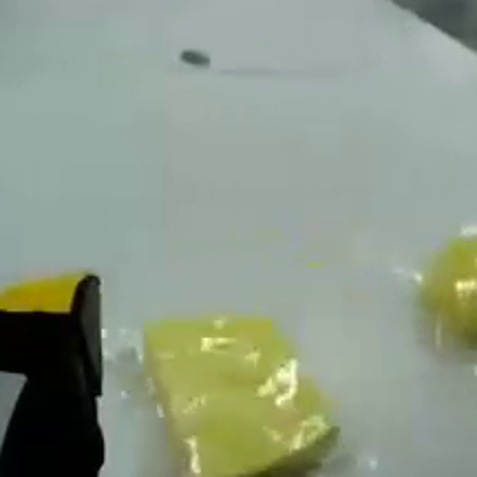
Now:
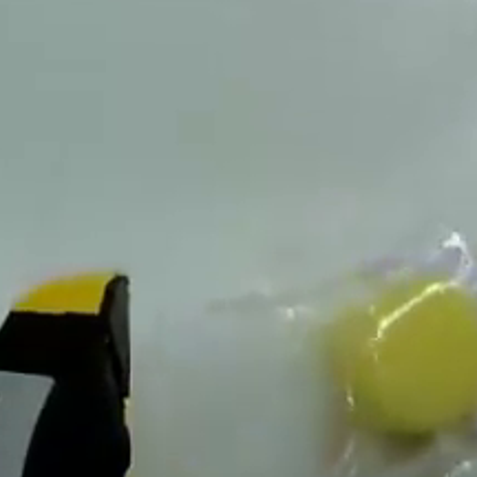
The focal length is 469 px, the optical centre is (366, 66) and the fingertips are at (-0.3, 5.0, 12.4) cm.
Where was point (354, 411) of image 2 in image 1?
[442, 328]
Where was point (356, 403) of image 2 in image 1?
[442, 316]
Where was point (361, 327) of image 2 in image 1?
[437, 274]
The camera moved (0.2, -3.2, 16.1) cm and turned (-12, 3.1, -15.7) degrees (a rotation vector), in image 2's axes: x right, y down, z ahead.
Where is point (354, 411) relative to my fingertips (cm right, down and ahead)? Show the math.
In image 1: (442, 328)
Lens distortion: too large to triangulate
Estimated depth: about 16.3 cm
Right of the camera: about -0.5 cm
Down from the camera: about 15.0 cm
Offset = (right, down, depth) - fingertips = (-0.5, 15.0, 16.3) - (-0.3, 5.0, 12.4) = (-0.2, 10.0, 3.9) cm
Would the fingertips close on that exact spot? no
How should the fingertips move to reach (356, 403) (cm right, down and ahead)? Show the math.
In image 1: (442, 316)
Lens distortion: too large to triangulate
Estimated depth: about 15.7 cm
Right of the camera: about -0.4 cm
Down from the camera: about 13.9 cm
Offset = (right, down, depth) - fingertips = (-0.4, 13.9, 15.7) - (-0.3, 5.0, 12.4) = (-0.1, 8.9, 3.3) cm
Would the fingertips close on that exact spot? no
